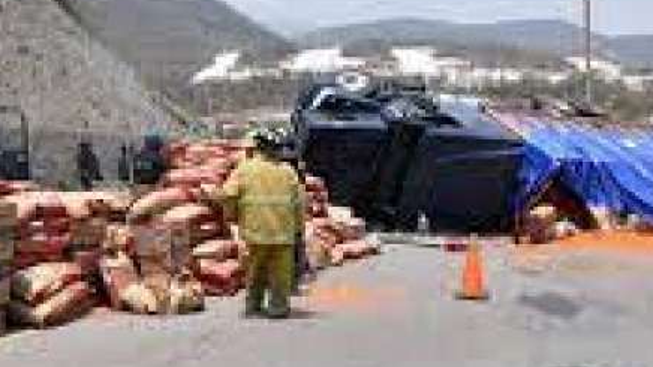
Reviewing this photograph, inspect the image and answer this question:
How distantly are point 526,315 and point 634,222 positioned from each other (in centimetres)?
1266

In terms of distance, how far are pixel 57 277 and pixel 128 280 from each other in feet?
3.84

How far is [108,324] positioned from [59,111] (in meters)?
34.7

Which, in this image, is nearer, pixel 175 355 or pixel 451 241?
pixel 175 355

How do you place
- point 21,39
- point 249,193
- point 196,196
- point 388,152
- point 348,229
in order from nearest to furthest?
1. point 249,193
2. point 196,196
3. point 348,229
4. point 388,152
5. point 21,39

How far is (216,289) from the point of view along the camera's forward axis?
735 inches

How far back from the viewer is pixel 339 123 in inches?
1181

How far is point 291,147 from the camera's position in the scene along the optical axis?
29.6 meters

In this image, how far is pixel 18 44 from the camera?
51.8 m

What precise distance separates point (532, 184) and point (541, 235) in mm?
1159

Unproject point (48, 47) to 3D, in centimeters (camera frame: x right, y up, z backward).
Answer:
(-833, 409, -5356)

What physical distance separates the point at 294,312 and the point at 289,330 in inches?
59.4

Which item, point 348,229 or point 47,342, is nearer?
point 47,342

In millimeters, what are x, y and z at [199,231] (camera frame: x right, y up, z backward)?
(-1353, -512, -19070)

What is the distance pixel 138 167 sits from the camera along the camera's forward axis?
33.5 metres

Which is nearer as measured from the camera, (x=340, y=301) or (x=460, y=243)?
(x=340, y=301)

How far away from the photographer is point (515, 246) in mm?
27521

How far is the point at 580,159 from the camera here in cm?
2966

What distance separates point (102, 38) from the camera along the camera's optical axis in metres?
68.4

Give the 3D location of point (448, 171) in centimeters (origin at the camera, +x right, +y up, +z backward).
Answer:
(202, 20, -2950)

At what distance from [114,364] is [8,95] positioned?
35759mm

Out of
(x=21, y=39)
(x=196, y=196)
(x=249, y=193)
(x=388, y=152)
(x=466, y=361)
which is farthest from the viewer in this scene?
(x=21, y=39)

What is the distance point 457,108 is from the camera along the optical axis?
3065 cm
